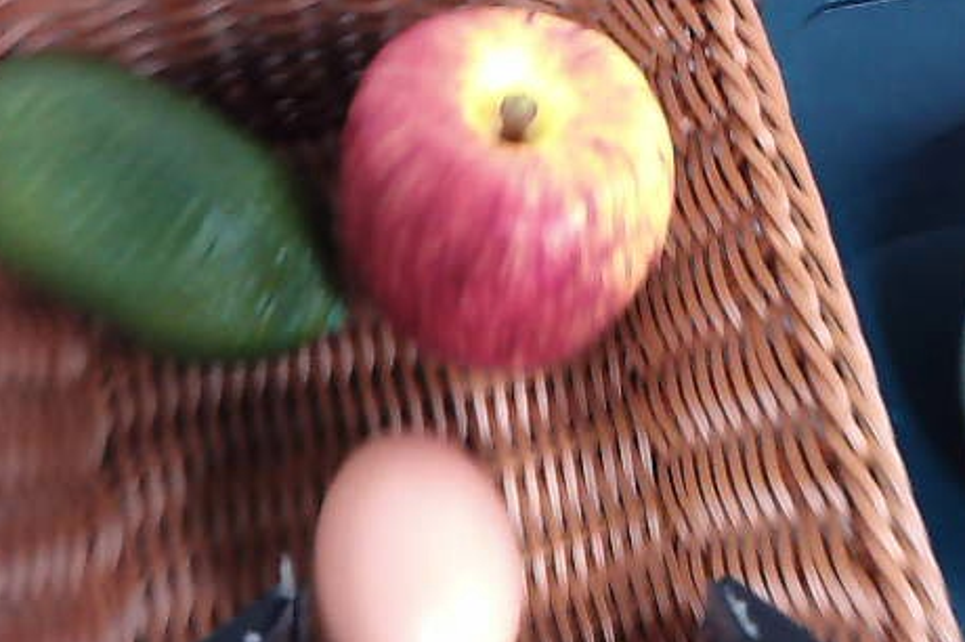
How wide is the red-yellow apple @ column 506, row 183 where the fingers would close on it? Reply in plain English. The span of the red-yellow apple @ column 506, row 183 from edge to edge is 0.067 m.
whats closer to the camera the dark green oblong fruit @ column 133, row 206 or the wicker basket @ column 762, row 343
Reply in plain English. Between the dark green oblong fruit @ column 133, row 206 and the wicker basket @ column 762, row 343, the lens is nearest to the dark green oblong fruit.
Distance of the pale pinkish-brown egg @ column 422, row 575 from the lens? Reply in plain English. The camera is separated from the pale pinkish-brown egg @ column 422, row 575 by 0.194 m.
